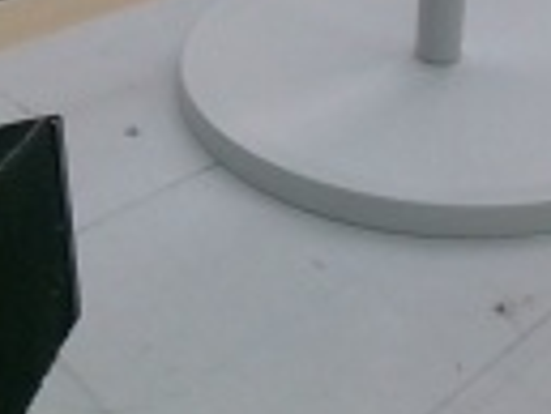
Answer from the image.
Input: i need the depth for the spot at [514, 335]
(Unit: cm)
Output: 26.3
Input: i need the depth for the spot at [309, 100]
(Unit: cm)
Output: 34.4
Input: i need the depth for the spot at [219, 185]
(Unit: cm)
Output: 32.1
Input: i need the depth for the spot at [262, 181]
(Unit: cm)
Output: 31.5
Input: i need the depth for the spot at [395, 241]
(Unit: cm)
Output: 29.6
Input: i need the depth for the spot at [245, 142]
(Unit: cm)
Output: 32.0
